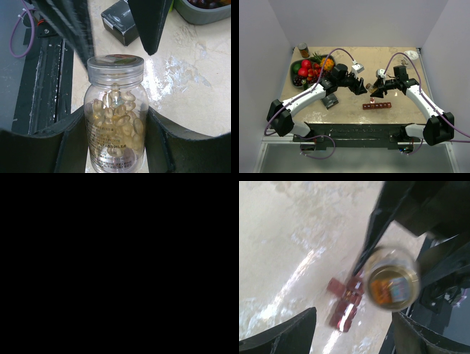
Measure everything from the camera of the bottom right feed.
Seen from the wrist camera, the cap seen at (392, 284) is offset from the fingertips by 0.029 metres to the right.
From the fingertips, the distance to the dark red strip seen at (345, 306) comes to 0.190 metres.
